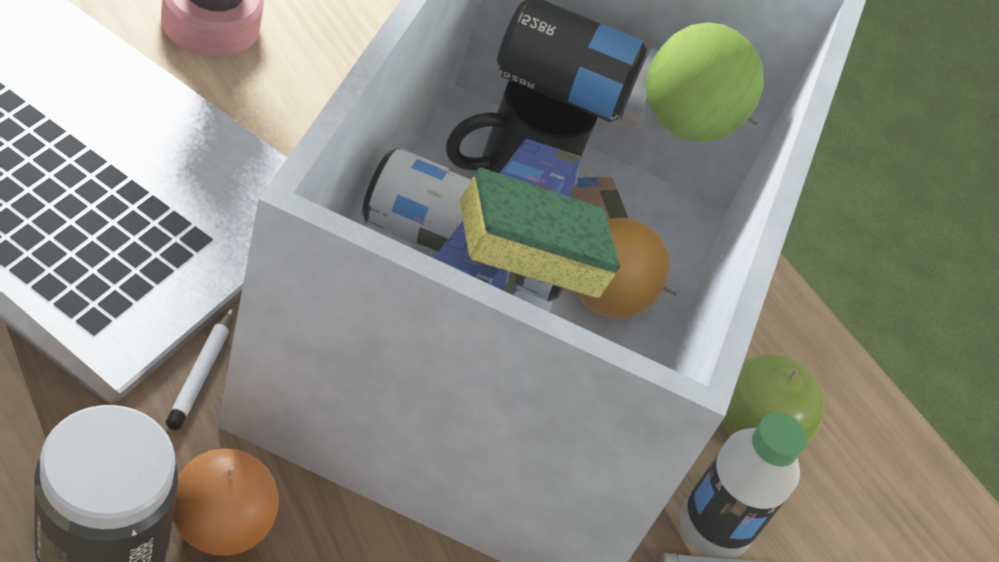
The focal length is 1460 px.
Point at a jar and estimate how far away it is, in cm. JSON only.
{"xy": [104, 489], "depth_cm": 74.5}
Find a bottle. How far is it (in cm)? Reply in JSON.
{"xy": [744, 487], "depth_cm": 88.0}
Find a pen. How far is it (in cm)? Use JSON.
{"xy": [198, 374], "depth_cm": 91.7}
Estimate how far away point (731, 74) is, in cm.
92.8
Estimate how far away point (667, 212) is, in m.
1.115
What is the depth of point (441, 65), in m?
1.034
